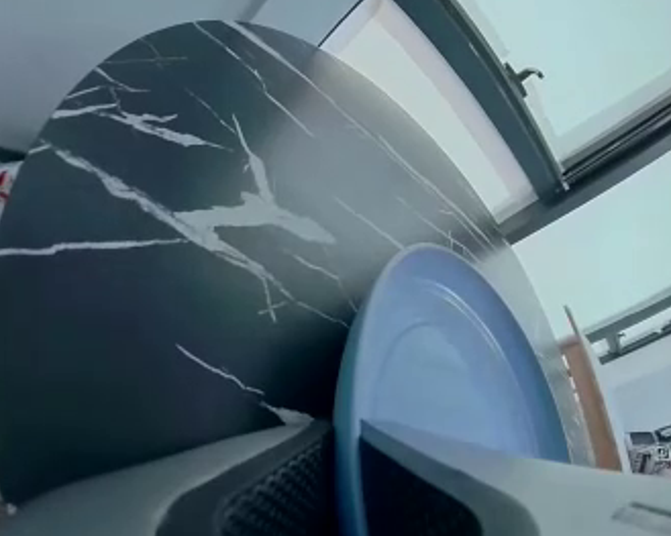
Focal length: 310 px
Ranking the spot at pixel <608, 357> and the spot at pixel <451, 406> by depth, the farther comes out as the spot at pixel <608, 357>.
In this photo, of the spot at pixel <596, 294> and the spot at pixel <580, 76>, the more distant one is the spot at pixel <596, 294>.
The real-world distance between the spot at pixel <580, 76> and the spot at pixel <608, 357> is approximately 2.683 meters.
The range from the camera to the spot at pixel <278, 176> is 0.167 meters.
The spot at pixel <192, 215> is at a depth of 0.115 meters.
The spot at pixel <60, 249> is at a depth of 0.074 meters.
